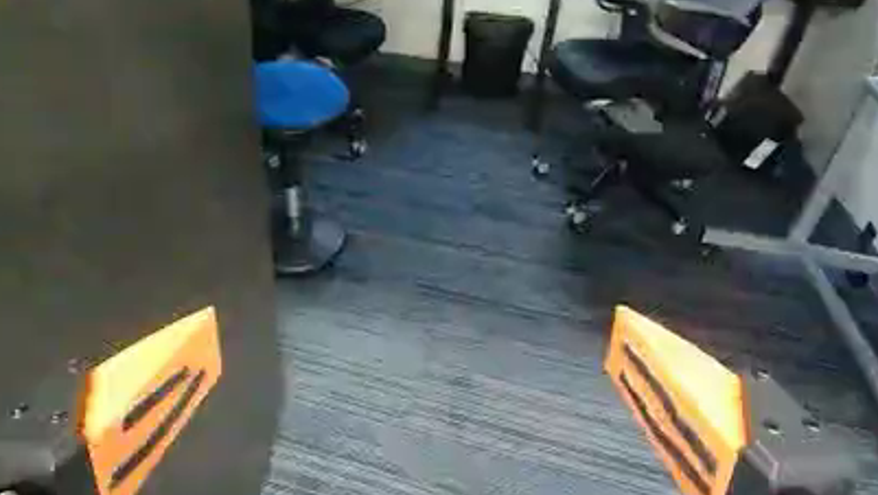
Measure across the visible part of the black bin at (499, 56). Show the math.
Real span ≈ 30.7 cm
Endpoints: (465, 52), (522, 59)
Span in the image = √((522 - 465)² + (59 - 52)²) = 57 px
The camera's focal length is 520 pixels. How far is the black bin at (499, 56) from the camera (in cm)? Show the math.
Depth = focal length × real span / span in the image = 520 × 30.7 / 57 = 280.1 cm
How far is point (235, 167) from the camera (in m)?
0.748
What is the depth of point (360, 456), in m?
1.112
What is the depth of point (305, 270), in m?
1.509
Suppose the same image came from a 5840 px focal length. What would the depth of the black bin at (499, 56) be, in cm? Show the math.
Depth = focal length × real span / span in the image = 5840 × 30.7 / 57 = 3145.4 cm
